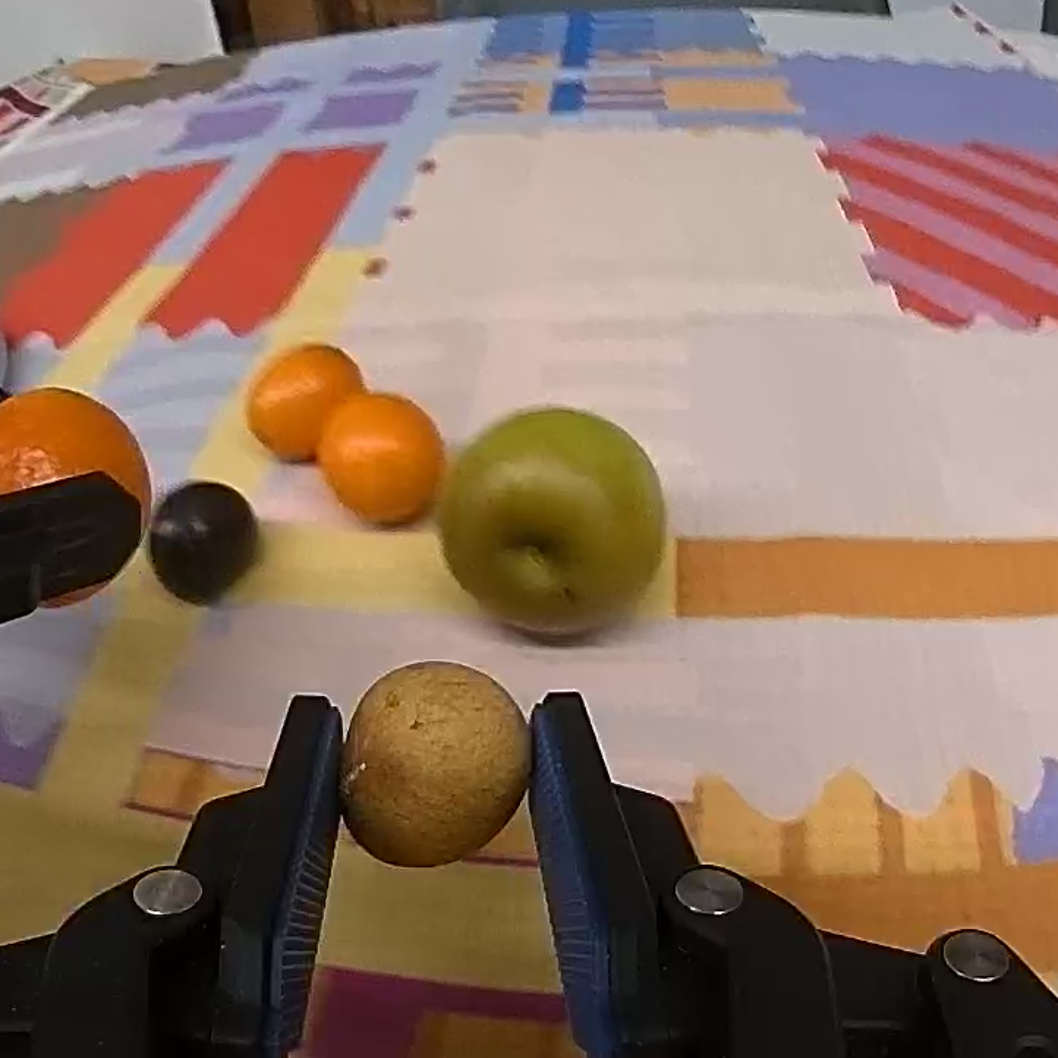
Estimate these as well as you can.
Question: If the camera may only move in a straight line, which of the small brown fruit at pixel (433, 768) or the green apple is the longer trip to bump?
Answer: The green apple

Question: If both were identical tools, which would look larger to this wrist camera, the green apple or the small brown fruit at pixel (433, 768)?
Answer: The small brown fruit

